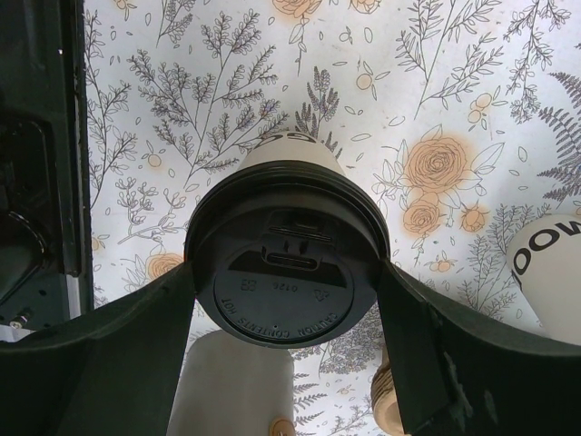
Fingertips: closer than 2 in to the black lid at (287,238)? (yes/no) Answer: yes
